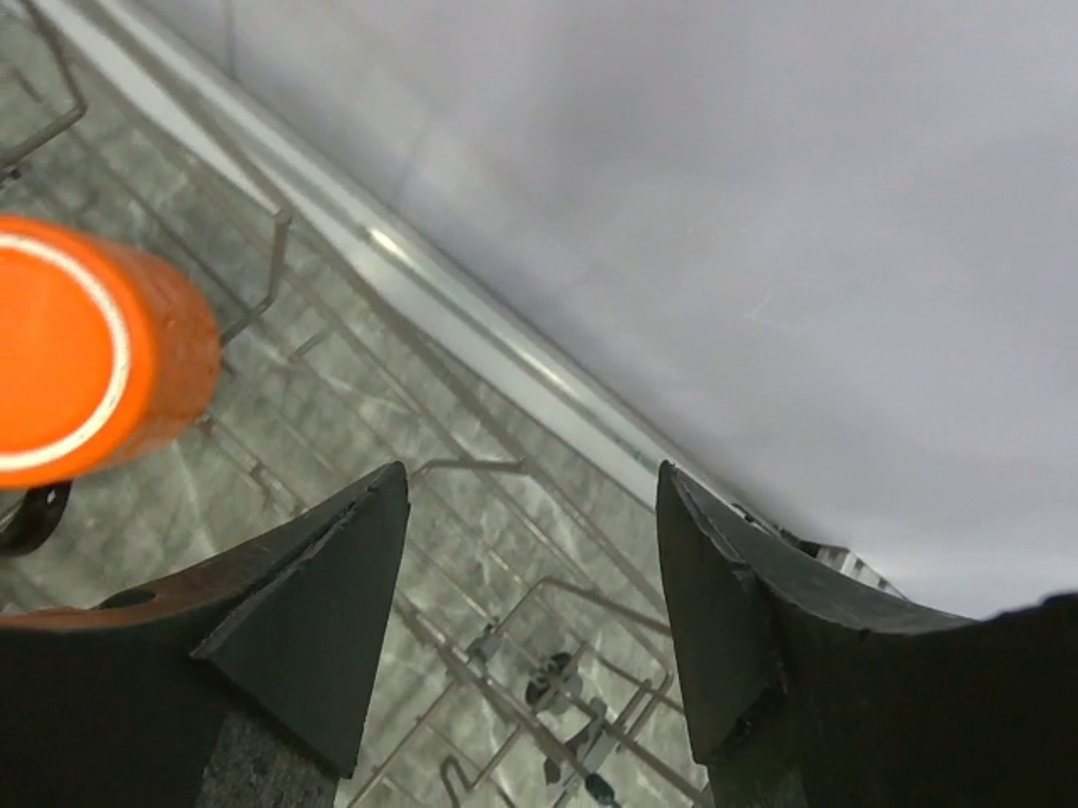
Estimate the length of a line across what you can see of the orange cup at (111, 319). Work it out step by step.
Actual size ≈ 7.1 cm
Edge pixels: (111, 241), (111, 463)
Size in the image = 463 - 241 = 222 px
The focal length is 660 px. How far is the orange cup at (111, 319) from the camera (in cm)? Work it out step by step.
Distance from the camera = focal length * actual size / size in the image = 660 * 7.1 / 222 = 21.1 cm
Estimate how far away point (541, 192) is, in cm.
30.1
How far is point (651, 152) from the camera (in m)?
0.242
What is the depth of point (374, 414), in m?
0.366
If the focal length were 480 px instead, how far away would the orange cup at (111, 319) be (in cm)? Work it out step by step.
Distance from the camera = focal length * actual size / size in the image = 480 * 7.1 / 222 = 15.4 cm
